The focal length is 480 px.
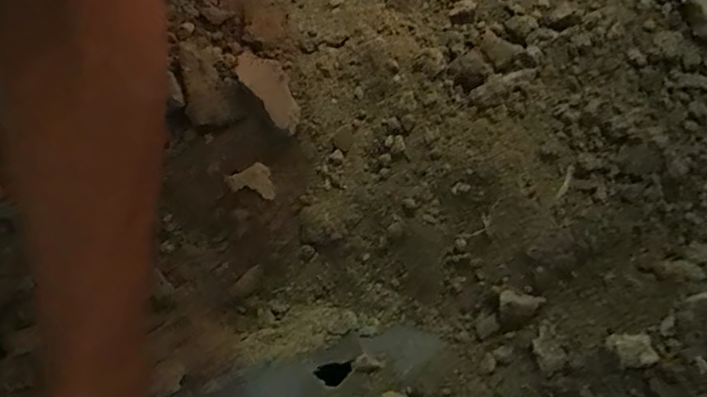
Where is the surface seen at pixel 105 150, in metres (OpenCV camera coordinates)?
(-0.127, -0.025, 0.250)

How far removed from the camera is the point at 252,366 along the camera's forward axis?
1.205 feet

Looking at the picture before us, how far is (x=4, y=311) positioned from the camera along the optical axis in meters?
0.400

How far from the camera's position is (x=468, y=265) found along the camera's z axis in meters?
0.366

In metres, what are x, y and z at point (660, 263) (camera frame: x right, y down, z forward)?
(0.218, 0.046, 0.331)

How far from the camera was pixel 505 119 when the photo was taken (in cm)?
37.6

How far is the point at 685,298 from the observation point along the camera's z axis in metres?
0.315

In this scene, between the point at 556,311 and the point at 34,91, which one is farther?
the point at 556,311

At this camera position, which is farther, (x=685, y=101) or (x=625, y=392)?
(x=685, y=101)

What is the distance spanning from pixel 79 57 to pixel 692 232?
411 mm

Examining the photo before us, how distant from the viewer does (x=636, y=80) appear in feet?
1.301

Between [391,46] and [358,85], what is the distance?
0.147 feet

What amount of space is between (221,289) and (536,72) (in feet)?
1.054

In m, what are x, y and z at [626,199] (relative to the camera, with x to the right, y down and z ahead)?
(0.208, 0.001, 0.355)

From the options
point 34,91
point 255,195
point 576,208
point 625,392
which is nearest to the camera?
point 34,91

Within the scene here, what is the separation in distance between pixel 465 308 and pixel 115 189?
0.252 metres

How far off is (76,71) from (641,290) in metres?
0.371

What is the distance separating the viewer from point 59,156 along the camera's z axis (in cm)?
24.8

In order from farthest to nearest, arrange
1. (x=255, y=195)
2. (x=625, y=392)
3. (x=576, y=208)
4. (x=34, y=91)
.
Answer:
1. (x=255, y=195)
2. (x=576, y=208)
3. (x=625, y=392)
4. (x=34, y=91)

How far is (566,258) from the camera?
336 millimetres

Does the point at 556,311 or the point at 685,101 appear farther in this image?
the point at 685,101

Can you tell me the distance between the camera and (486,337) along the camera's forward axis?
34.5 centimetres

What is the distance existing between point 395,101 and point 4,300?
1.173 feet
